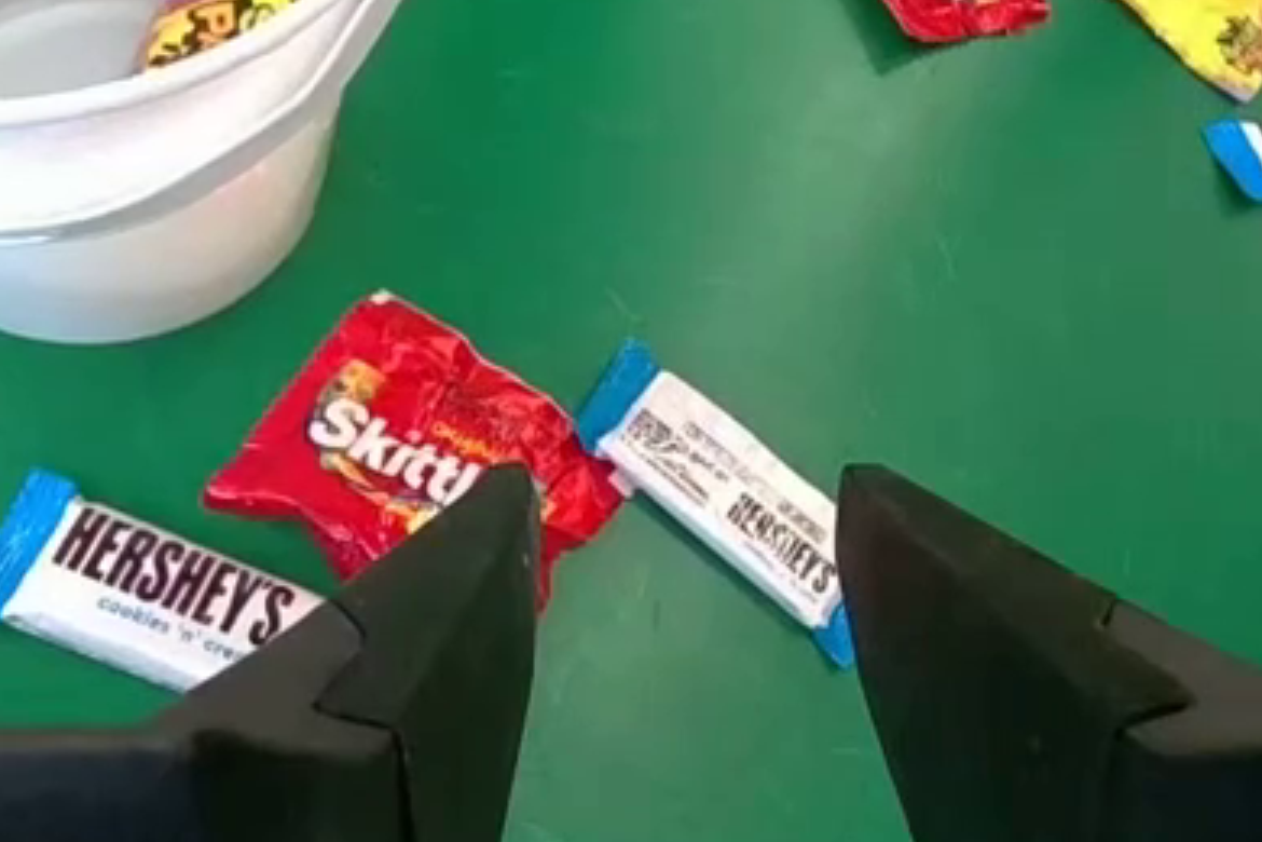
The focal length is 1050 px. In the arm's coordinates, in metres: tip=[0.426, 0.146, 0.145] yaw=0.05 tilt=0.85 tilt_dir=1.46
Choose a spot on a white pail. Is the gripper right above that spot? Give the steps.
White pail: at (50, 199)
Spot straight below the gripper: (533, 719)
Gap right in the picture ≈ -0.093 m
Gap up in the picture ≈ 0.066 m
Picture right, in the arm's axes = (cos(yaw), sin(yaw)) = (cos(0.05), sin(0.05)) = (0.999, 0.050)
Picture up, in the arm's axes = (-sin(yaw), cos(yaw)) = (-0.050, 0.999)
Move = gap right * picture right + gap up * picture up = -0.093 * (0.999, 0.050) + 0.066 * (-0.050, 0.999) = (-0.096, 0.061) m
Goal = tip + move = (0.426, 0.146) + (-0.096, 0.061) = (0.330, 0.207) m
Distance to move = sqrt((-0.096)^2 + 0.061^2) = 0.114 m
Lined up (within 0.02 m)? 0.114 >= 0.02, so no
